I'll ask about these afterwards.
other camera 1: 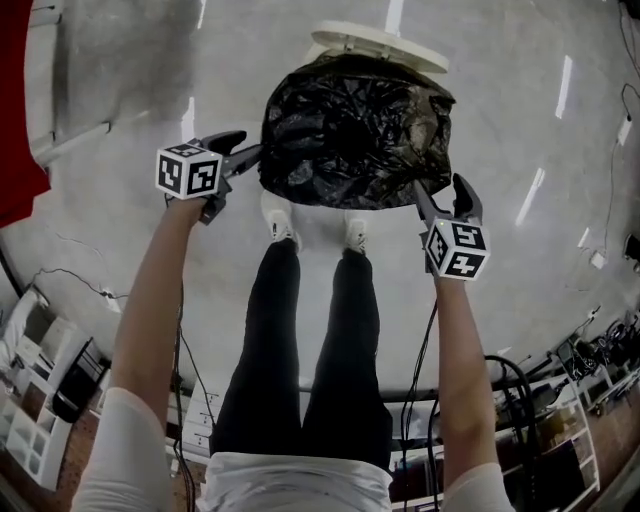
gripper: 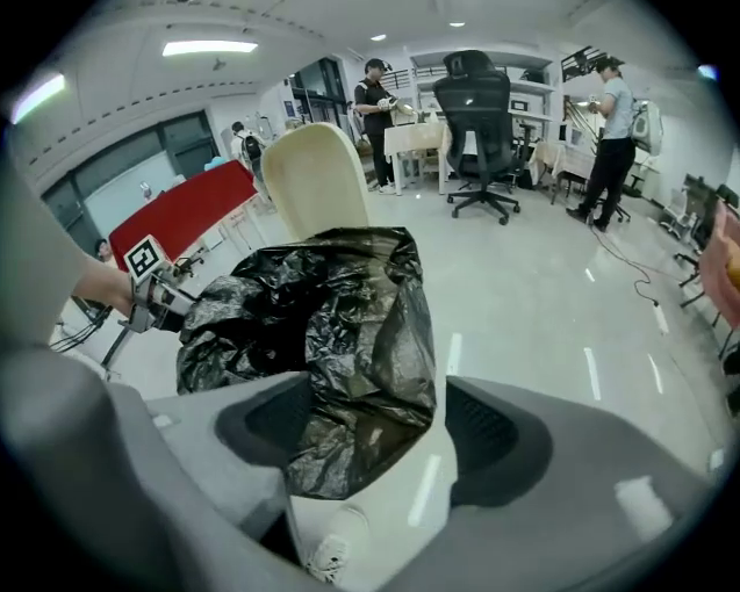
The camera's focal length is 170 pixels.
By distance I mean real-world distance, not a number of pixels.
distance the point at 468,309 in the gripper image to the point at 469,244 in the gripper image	52 cm
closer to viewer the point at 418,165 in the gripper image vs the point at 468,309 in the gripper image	The point at 468,309 in the gripper image
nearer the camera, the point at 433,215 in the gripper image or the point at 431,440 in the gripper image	The point at 431,440 in the gripper image
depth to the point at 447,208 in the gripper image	140 cm
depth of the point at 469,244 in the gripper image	97 cm
